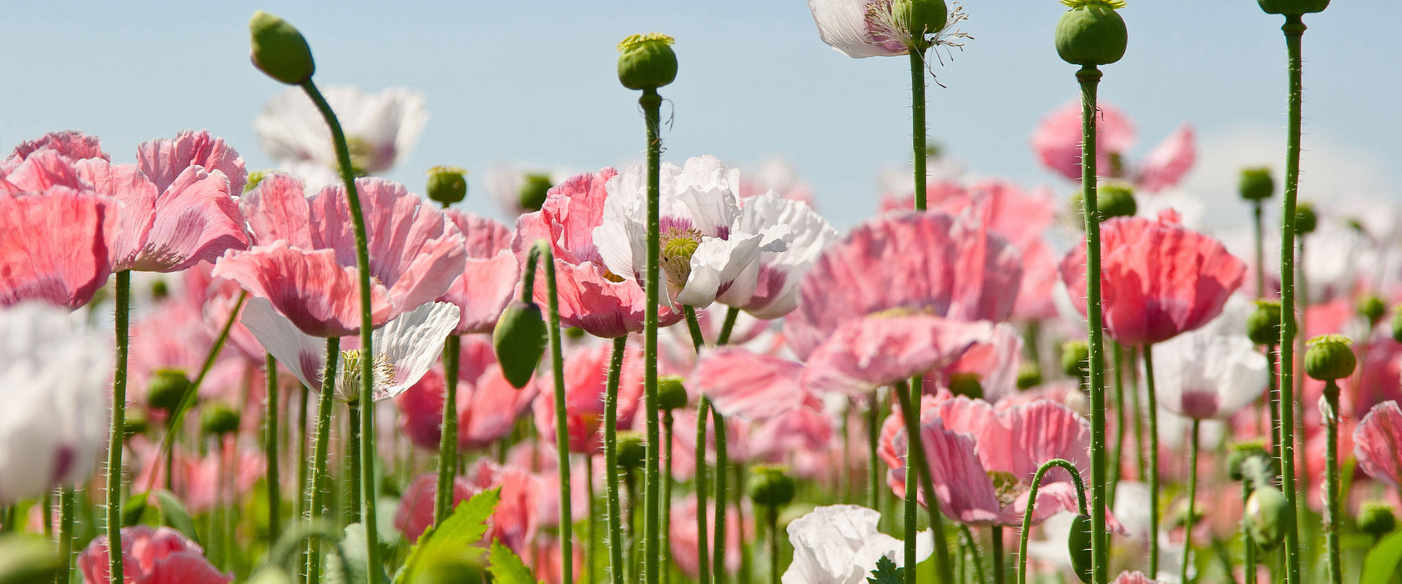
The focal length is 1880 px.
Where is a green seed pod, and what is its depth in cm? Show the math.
Pixel: (519, 342)
Edges: (516, 388), (521, 301)
Size in pixels = √((521 - 516)² + (388 - 301)²) = 87 px
Actual size ≈ 3.2 cm
Distance from the camera = focal length · actual size / size in pixels = 1880 · 3.2 / 87 = 69.1 cm
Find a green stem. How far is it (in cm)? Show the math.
Pixel: (447, 430)
Edges: (441, 522), (453, 335)
Size in pixels = √((453 - 441)² + (522 - 335)²) = 187 px
Actual size ≈ 9.5 cm
Distance from the camera = focal length · actual size / size in pixels = 1880 · 9.5 / 187 = 95.5 cm
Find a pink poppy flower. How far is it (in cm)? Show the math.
Pixel: (330, 262)
Edges: (223, 257), (464, 254)
Size in pixels = √((464 - 223)² + (257 - 254)²) = 241 px
Actual size ≈ 9.8 cm
Distance from the camera = focal length · actual size / size in pixels = 1880 · 9.8 / 241 = 76.4 cm
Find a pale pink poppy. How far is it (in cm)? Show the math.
Pixel: (907, 274)
Edges: (784, 322), (1016, 252)
Size in pixels = √((1016 - 784)² + (322 - 252)²) = 242 px
Actual size ≈ 8.2 cm
Distance from the camera = focal length · actual size / size in pixels = 1880 · 8.2 / 242 = 63.7 cm
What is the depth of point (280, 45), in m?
0.647
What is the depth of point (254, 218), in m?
0.762
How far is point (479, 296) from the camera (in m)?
0.874
